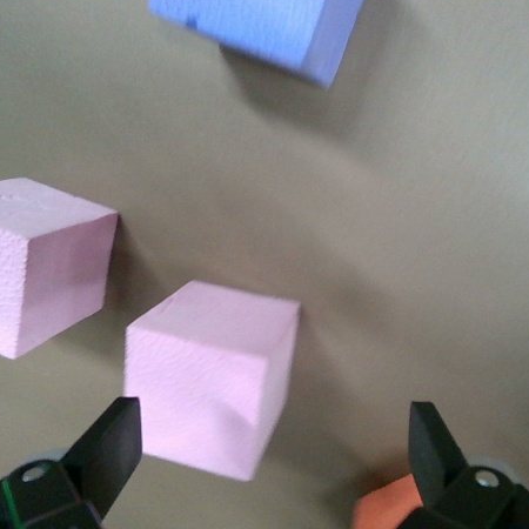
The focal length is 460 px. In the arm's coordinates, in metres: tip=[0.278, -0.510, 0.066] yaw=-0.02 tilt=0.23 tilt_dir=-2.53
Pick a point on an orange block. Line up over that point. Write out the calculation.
Orange block: pixel (383, 508)
Where the gripper would land: (311, 340)
Offset right in the image: about 0.039 m
Offset up in the image: about -0.083 m
Image right, in the arm's axes = (cos(yaw), sin(yaw)) = (cos(-0.02), sin(-0.02)) = (1.000, -0.020)
Image up, in the arm's axes = (-sin(yaw), cos(yaw)) = (0.020, 1.000)
Move = offset right * image right + offset up * image up = 0.039 * (1.000, -0.020) + (-0.083) * (0.020, 1.000) = (0.037, -0.084) m
New position = tip + move = (0.278, -0.510) + (0.037, -0.084) = (0.315, -0.594) m
Length of the move = sqrt(0.037^2 + (-0.084)^2) = 0.092 m
Lined up before the move (within 0.02 m)? 0.092 >= 0.02, so no
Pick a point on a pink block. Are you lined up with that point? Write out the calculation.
Pink block: pixel (17, 249)
Where the gripper would land: (311, 340)
Offset right in the image: about -0.111 m
Offset up in the image: about 0.059 m
Image right, in the arm's axes = (cos(yaw), sin(yaw)) = (cos(-0.02), sin(-0.02)) = (1.000, -0.020)
Image up, in the arm's axes = (-sin(yaw), cos(yaw)) = (0.020, 1.000)
Move = offset right * image right + offset up * image up = -0.111 * (1.000, -0.020) + 0.059 * (0.020, 1.000) = (-0.110, 0.061) m
New position = tip + move = (0.278, -0.510) + (-0.110, 0.061) = (0.168, -0.449) m
Length of the move = sqrt((-0.110)^2 + 0.061^2) = 0.126 m
Lined up (within 0.02 m)? 0.126 >= 0.02, so no
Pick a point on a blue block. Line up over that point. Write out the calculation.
Blue block: pixel (283, 14)
Where the gripper would land: (311, 340)
Offset right in the image: about 0.003 m
Offset up in the image: about 0.139 m
Image right, in the arm's axes = (cos(yaw), sin(yaw)) = (cos(-0.02), sin(-0.02)) = (1.000, -0.020)
Image up, in the arm's axes = (-sin(yaw), cos(yaw)) = (0.020, 1.000)
Move = offset right * image right + offset up * image up = 0.003 * (1.000, -0.020) + 0.139 * (0.020, 1.000) = (0.006, 0.139) m
New position = tip + move = (0.278, -0.510) + (0.006, 0.139) = (0.284, -0.371) m
Length of the move = sqrt(0.006^2 + 0.139^2) = 0.139 m
Lined up before the move (within 0.02 m)? 0.139 >= 0.02, so no
